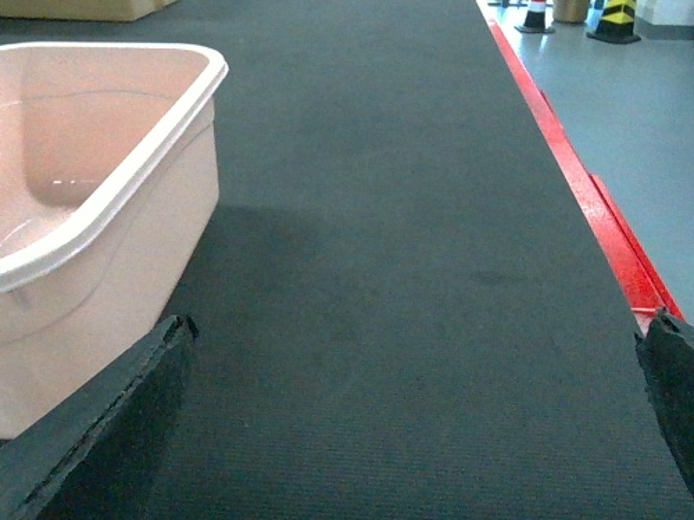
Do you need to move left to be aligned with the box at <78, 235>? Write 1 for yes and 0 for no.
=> 1
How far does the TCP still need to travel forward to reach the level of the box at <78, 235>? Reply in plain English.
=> Around 13.0 cm forward.
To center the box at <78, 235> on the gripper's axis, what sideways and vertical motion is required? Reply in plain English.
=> Shift 13.9 cm left and 6.6 cm down.
